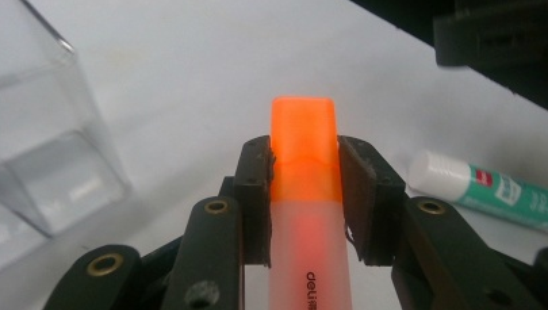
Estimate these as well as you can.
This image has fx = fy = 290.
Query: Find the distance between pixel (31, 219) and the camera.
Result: Around 134 mm.
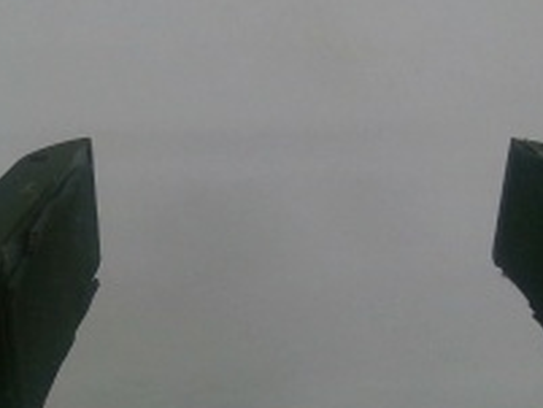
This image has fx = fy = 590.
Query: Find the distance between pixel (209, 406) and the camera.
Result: Around 142 mm.
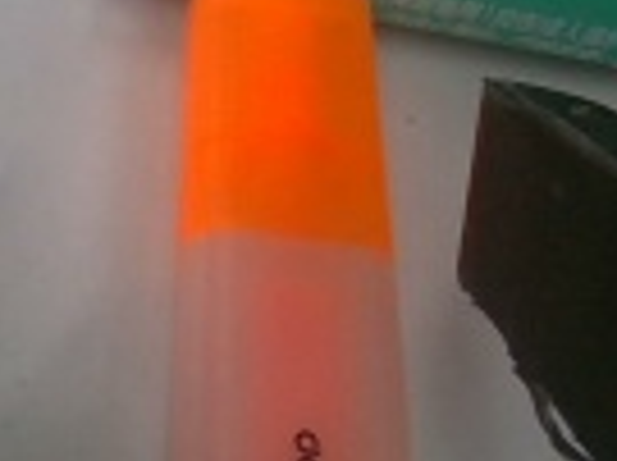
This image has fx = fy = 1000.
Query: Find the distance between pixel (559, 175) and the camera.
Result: Around 93 mm.
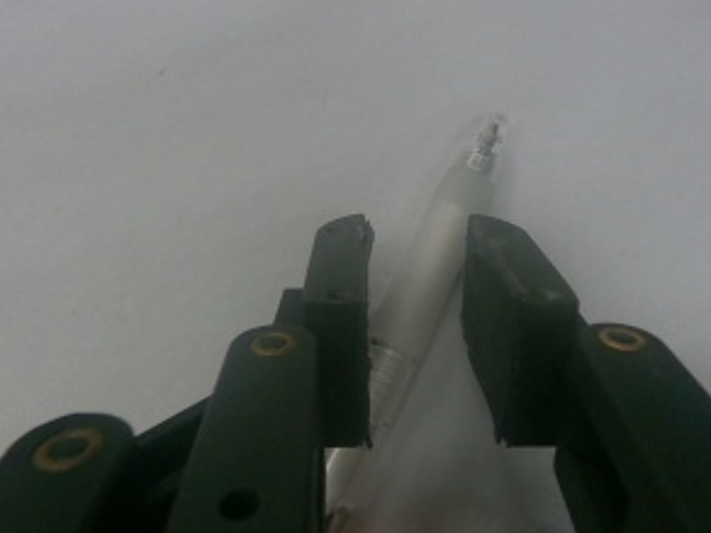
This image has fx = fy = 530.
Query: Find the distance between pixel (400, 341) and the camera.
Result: Around 92 mm.
